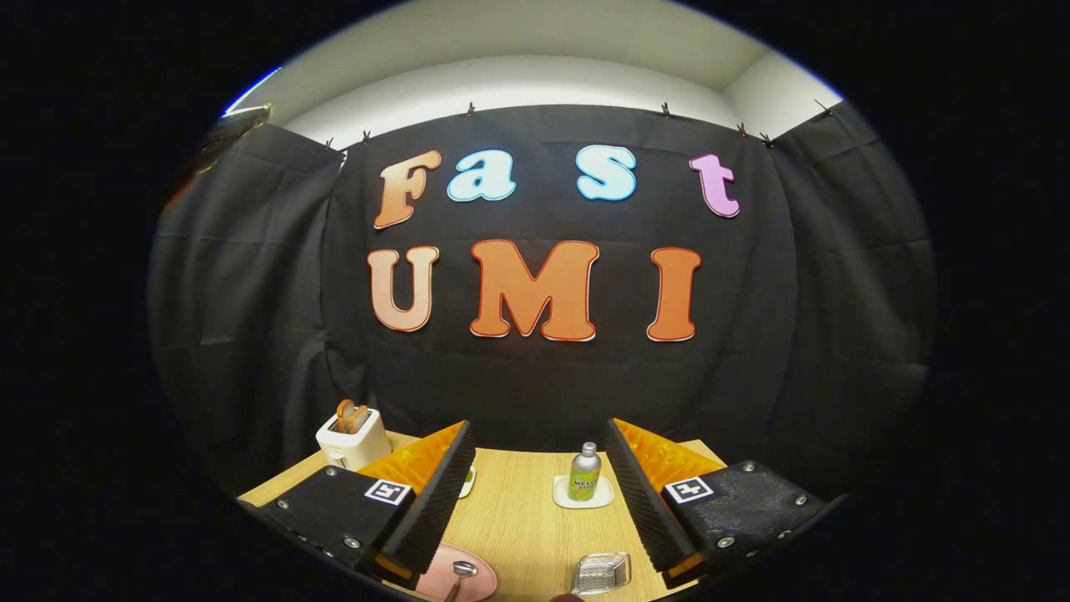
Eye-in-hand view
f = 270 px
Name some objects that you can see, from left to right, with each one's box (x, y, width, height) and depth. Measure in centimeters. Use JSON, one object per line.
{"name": "orange letter", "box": [368, 247, 71, 85], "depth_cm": 80.9}
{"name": "orange letter", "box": [374, 150, 67, 79], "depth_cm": 78.6}
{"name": "blue letter", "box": [447, 150, 69, 52], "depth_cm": 75.7}
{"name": "orange letter", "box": [471, 240, 128, 101], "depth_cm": 75.7}
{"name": "white square plate", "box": [553, 475, 61, 34], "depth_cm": 48.8}
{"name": "green bottle", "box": [568, 442, 33, 60], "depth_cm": 45.6}
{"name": "blue letter", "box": [576, 145, 60, 57], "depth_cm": 72.6}
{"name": "orange letter", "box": [647, 247, 54, 95], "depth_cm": 72.9}
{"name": "pink letter", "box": [689, 154, 51, 64], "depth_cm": 68.9}

